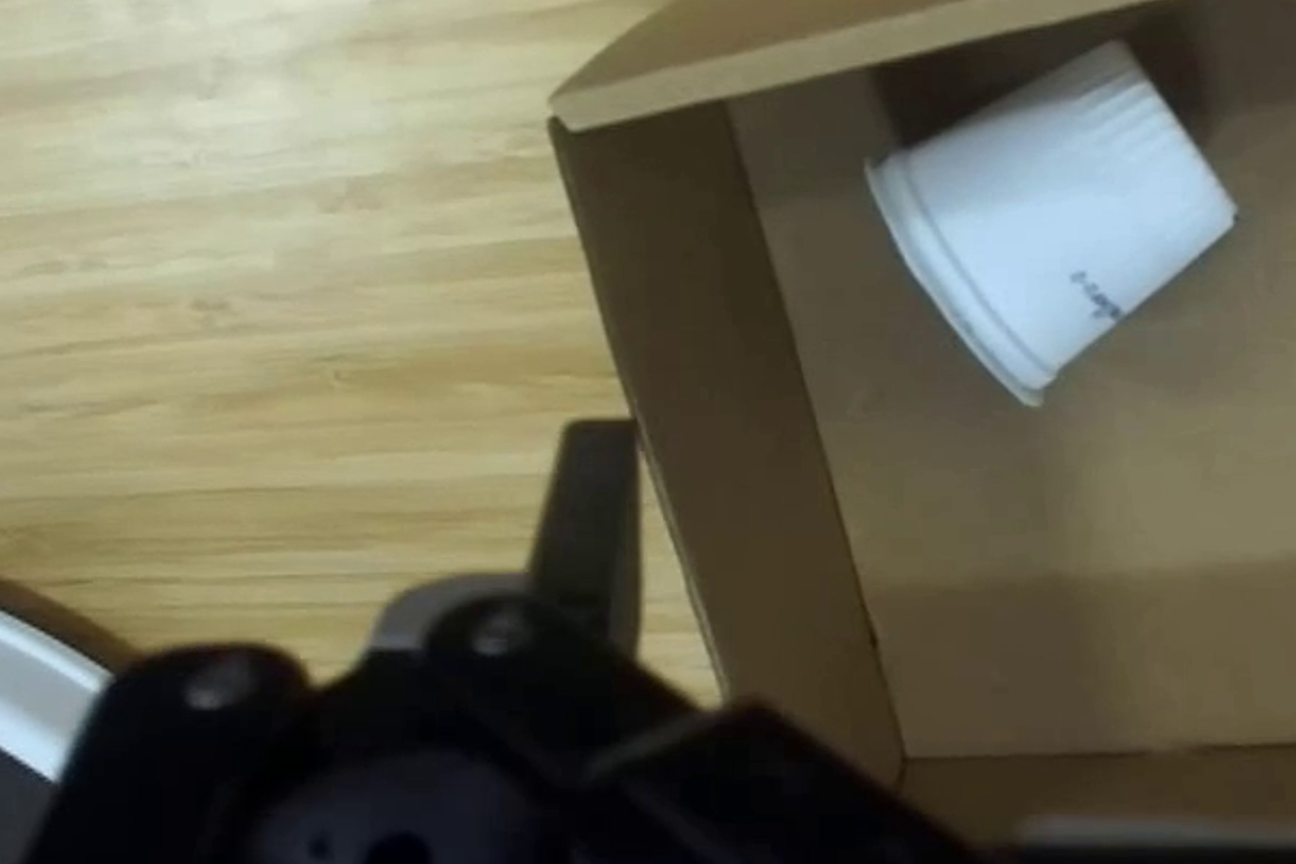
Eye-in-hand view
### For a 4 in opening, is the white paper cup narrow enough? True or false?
true

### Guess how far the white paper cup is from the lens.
The white paper cup sits about 9.7 in away.

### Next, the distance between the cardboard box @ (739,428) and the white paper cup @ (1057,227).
approx 2.8 in

